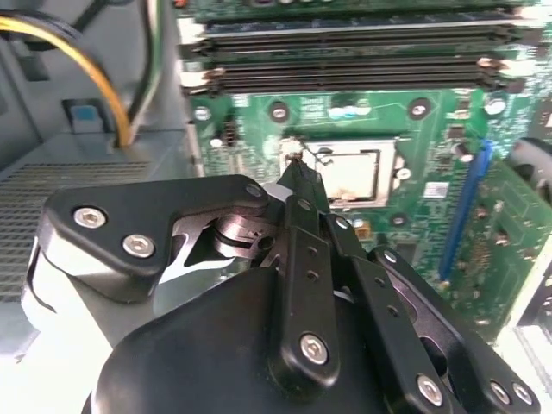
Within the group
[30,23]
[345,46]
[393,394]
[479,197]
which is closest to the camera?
[393,394]

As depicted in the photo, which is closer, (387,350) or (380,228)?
(387,350)

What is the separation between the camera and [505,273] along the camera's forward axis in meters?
0.17

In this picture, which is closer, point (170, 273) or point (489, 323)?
point (170, 273)

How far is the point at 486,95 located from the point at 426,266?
0.13 meters

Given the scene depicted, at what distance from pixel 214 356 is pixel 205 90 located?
0.14m

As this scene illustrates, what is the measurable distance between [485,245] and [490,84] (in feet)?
0.28

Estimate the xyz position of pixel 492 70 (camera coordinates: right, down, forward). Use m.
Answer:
(0.102, -0.063, 0.159)

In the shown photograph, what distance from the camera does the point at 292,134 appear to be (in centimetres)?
19.9

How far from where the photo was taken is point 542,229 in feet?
0.47

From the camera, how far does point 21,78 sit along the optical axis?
20.1cm

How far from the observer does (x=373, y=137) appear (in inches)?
7.70

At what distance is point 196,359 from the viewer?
62mm

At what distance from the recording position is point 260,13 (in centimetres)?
16.1

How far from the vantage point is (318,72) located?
17.3 centimetres

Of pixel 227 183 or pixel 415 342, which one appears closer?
pixel 415 342

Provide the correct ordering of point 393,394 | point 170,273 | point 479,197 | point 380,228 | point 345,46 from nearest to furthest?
1. point 393,394
2. point 170,273
3. point 345,46
4. point 479,197
5. point 380,228

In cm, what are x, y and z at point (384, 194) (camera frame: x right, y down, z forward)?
(6.9, -0.6, 21.5)

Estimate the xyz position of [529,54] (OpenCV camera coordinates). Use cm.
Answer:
(12.4, -7.3, 16.4)

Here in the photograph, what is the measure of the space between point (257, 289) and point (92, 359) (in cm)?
3.8

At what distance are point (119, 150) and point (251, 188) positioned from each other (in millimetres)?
113

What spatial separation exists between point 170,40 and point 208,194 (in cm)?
11.8

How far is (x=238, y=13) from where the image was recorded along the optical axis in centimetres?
16.4
